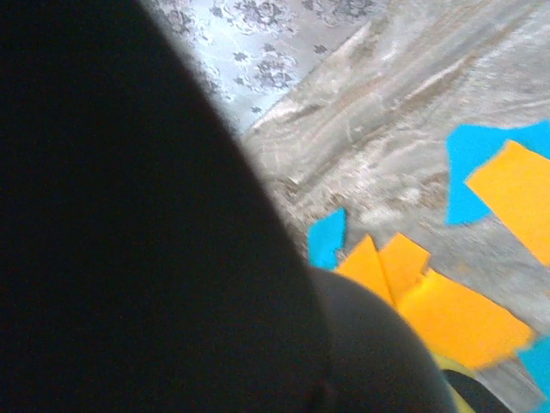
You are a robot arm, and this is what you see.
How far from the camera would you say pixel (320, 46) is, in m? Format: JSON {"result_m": 0.357}
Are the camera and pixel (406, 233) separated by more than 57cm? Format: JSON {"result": false}
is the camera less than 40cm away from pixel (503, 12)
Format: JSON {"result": true}
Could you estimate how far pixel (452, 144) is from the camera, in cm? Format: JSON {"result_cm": 23.9}
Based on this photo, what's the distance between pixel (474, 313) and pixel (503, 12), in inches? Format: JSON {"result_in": 8.1}
